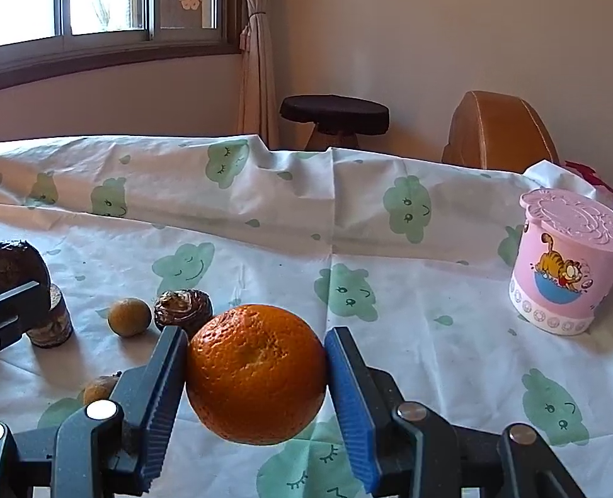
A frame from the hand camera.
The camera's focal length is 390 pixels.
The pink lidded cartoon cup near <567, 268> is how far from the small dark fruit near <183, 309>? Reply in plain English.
The direct distance between the small dark fruit near <183, 309> and the pink lidded cartoon cup near <567, 268> works out to 25.8 centimetres.
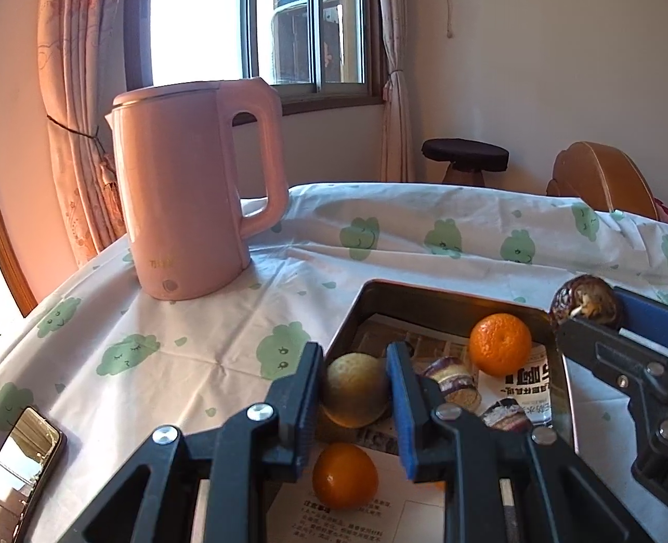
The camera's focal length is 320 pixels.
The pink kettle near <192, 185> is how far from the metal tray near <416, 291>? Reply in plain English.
The direct distance between the metal tray near <416, 291> and the pink kettle near <192, 185> works out to 22.1 centimetres.
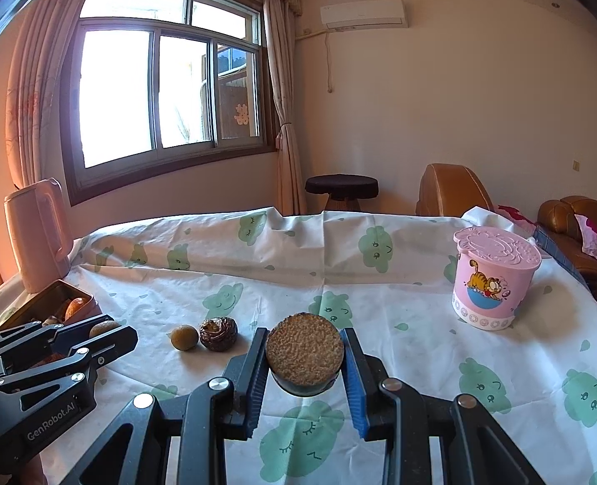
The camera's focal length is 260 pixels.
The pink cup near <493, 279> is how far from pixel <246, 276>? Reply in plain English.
The direct distance between pixel <246, 276> and the pink cup near <493, 279> works out to 28.7 centimetres.
